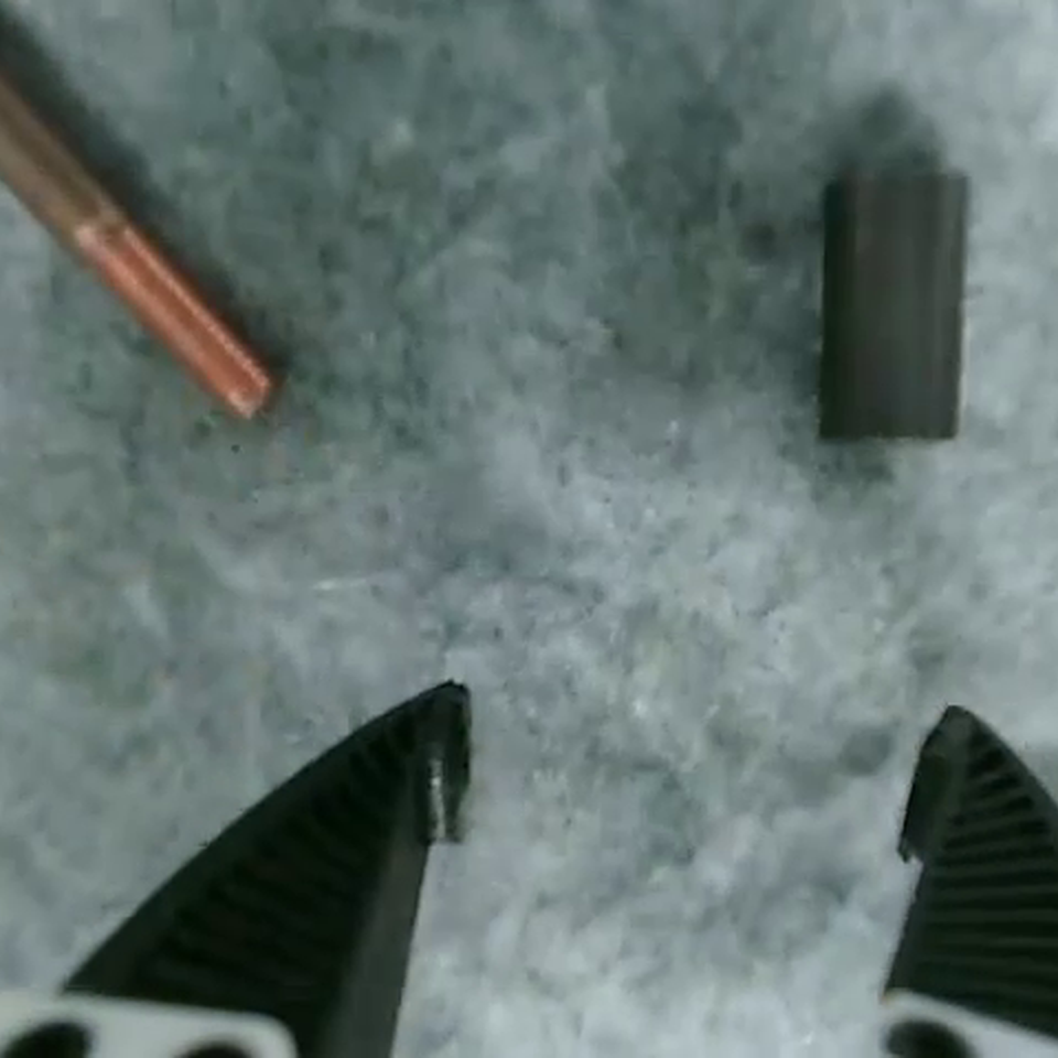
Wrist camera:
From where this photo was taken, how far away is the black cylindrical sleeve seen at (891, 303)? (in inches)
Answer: 4.9 in.
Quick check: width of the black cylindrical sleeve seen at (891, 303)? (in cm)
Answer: 1.7 cm.
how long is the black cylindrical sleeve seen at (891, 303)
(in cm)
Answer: 3.3 cm.
